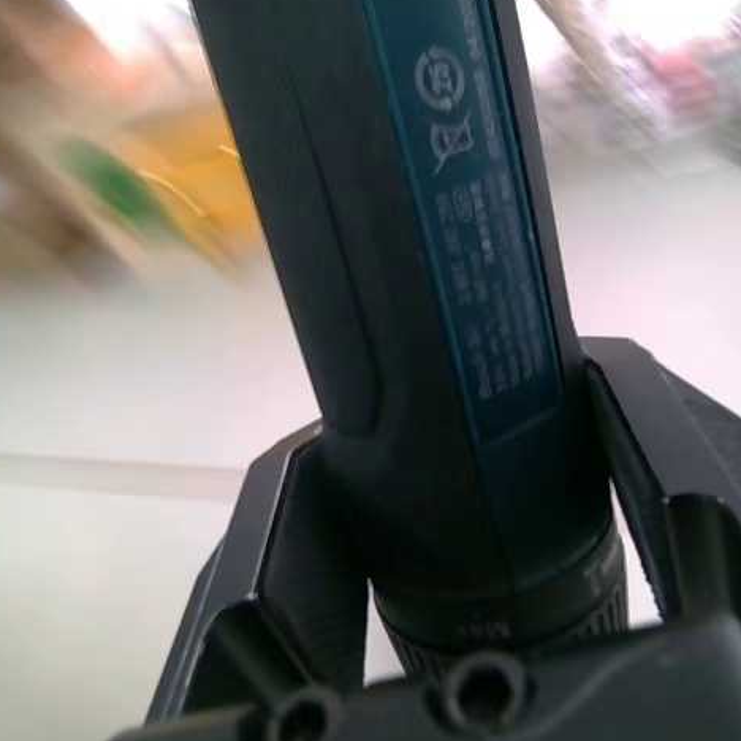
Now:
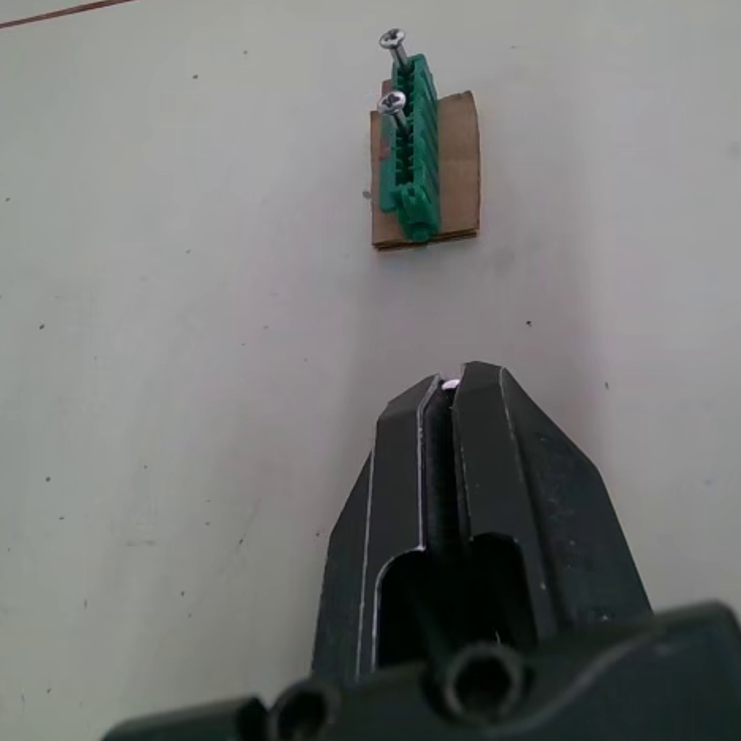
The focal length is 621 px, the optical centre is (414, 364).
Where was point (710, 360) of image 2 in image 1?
out of view
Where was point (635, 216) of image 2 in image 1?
out of view
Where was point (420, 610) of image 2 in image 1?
on the gripper
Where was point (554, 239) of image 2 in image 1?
out of view
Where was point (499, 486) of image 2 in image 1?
on the gripper
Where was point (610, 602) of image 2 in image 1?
on the gripper
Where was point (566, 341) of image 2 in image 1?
out of view
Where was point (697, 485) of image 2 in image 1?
out of view
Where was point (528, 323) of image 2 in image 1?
out of view
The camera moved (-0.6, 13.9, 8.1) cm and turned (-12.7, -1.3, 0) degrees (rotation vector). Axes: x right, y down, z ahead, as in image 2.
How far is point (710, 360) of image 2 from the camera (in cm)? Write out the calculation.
In image 1: out of view, so can't triangulate
Estimated depth ≈ 10.8 cm
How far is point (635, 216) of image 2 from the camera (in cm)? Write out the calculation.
In image 1: out of view, so can't triangulate
Estimated depth ≈ 12.2 cm
